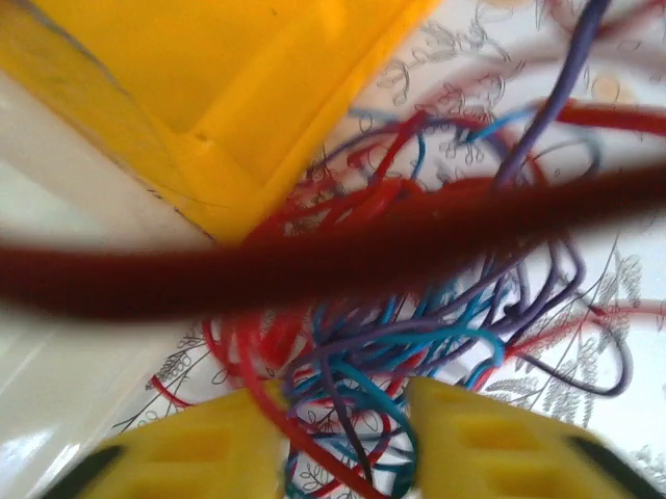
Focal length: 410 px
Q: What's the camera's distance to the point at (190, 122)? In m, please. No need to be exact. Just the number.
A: 0.13
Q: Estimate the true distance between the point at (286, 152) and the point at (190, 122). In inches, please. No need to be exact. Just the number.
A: 2
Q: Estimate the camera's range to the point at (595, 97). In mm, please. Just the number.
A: 152
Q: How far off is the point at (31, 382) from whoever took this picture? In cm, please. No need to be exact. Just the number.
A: 11
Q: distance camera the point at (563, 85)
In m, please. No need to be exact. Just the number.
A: 0.15
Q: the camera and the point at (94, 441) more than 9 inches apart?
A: no
